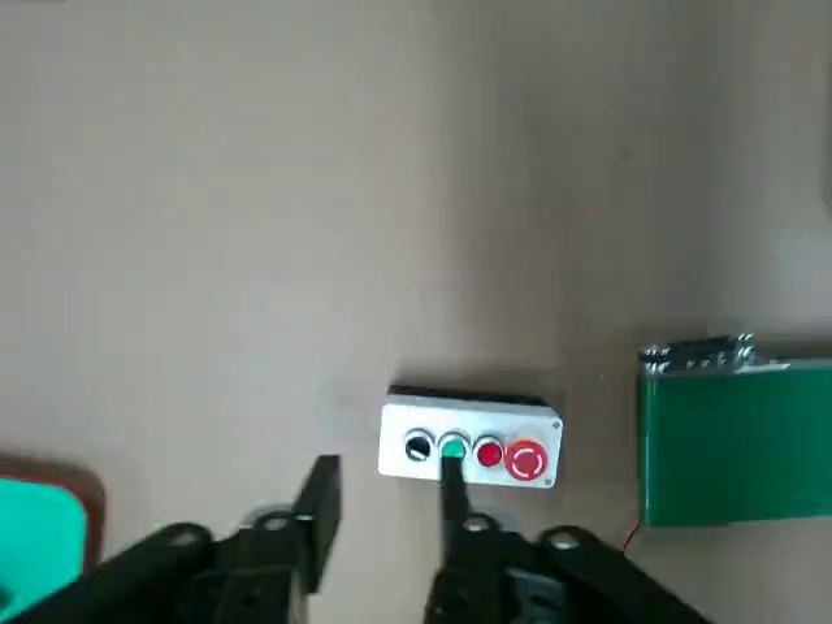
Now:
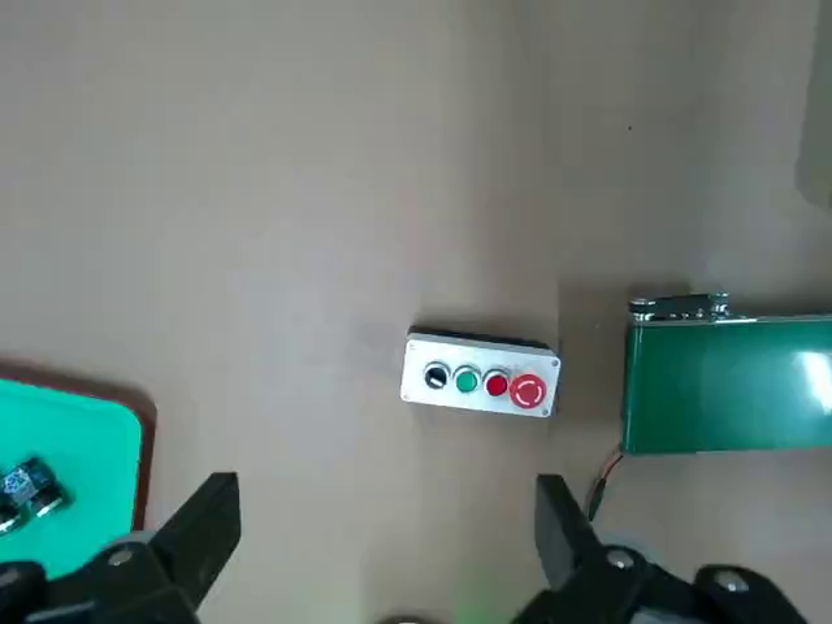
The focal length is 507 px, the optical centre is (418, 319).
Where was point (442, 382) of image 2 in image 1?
[425, 454]
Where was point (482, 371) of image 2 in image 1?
[472, 438]
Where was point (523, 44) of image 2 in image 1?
[501, 70]
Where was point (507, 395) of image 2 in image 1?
[502, 466]
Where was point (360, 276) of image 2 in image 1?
[331, 331]
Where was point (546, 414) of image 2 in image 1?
[550, 484]
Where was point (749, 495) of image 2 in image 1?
[794, 569]
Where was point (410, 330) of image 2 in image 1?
[389, 391]
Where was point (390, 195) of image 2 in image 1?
[361, 240]
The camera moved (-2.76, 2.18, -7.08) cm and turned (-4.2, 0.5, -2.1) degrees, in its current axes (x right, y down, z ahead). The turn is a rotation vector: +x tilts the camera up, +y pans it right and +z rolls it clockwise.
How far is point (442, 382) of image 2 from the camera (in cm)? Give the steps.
Same point in image 1: (425, 454)
Lens distortion: small
Corrected for the turn = (425, 454) rotated by (4.2, -0.5, 2.1) degrees = (416, 415)
Shift in y = 415 - 382 = 33 px
Pixels from centre = 415 - 319 = 96 px
Depth = (focal length * move down - pixels from centre * move ahead) / shift = (507 * 2.18 - 96 * (-7.08)) / 33 = (1105.26 - (-679.68)) / 33 = 1784.94 / 33 = 54.1 cm
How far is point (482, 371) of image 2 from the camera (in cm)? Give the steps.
Same point in image 1: (472, 438)
Lens distortion: small
Corrected for the turn = (472, 438) rotated by (4.2, -0.5, 2.1) degrees = (463, 401)
Shift in y = 401 - 371 = 30 px
Pixels from centre = 401 - 319 = 82 px
Depth = (focal length * move down - pixels from centre * move ahead) / shift = (507 * 2.18 - 82 * (-7.08)) / 30 = (1105.26 - (-580.56)) / 30 = 1685.82 / 30 = 56.2 cm
